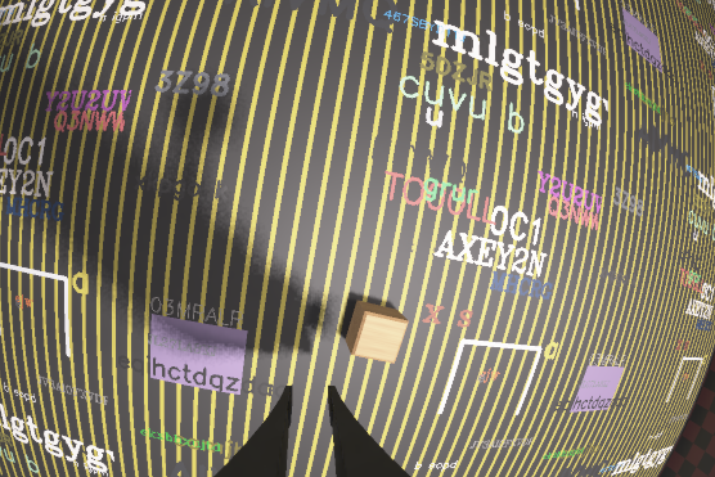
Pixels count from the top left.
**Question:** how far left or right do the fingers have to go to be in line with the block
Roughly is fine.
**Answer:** I'd say 3 cm right.

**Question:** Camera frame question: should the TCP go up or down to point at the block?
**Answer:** Looks like up.

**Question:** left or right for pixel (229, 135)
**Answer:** Left, no doubt.

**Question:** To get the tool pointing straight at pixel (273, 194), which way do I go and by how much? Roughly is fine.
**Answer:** 2 cm left and 9 cm up, then it's aligned.

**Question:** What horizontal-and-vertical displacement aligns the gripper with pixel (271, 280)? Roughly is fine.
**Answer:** Slide 2 cm left and 5 cm up.

